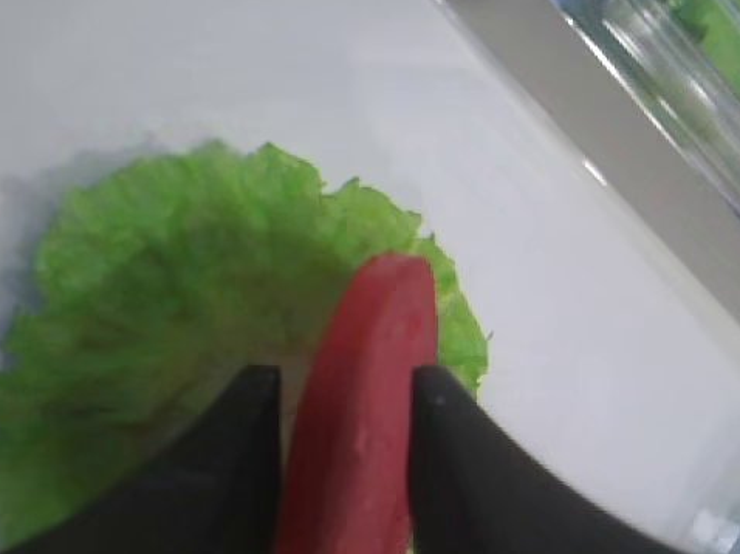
The photo places pixel 544,409 at a depth of 23.1 cm.
The depth of pixel 434,71 is 21.4 cm.
Relative to pixel 437,429, pixel 695,499 is further back by 15.6 cm.
The direct distance between pixel 395,225 and pixel 347,106 works out to 4.1 cm.
Pixel 282,512 sits 12.1 cm from the camera.
